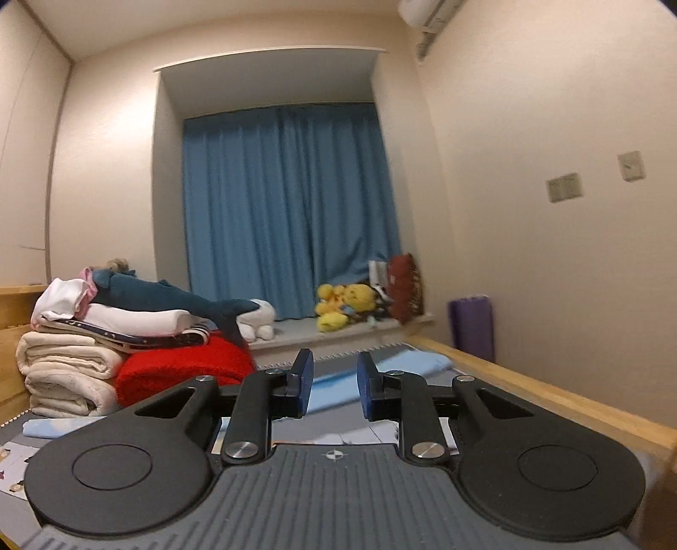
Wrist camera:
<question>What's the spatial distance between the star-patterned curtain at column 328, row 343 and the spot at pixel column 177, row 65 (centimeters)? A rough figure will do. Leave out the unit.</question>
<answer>no star-patterned curtain visible</answer>
<question>Point to a wooden bed rail.</question>
<answer>column 528, row 389</answer>
<question>Find a blue curtain. Give the pixel, then the depth in centimeters.</question>
<answer>column 287, row 211, 231 cm</answer>
